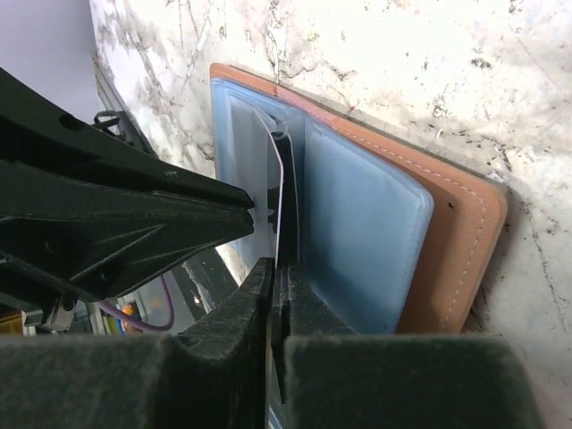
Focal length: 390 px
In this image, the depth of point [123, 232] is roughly 162 millimeters.
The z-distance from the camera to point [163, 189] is 163 millimeters.
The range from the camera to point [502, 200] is 81 millimeters.
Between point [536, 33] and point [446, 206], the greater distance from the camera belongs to point [446, 206].
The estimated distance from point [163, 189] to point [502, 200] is 128 millimeters.
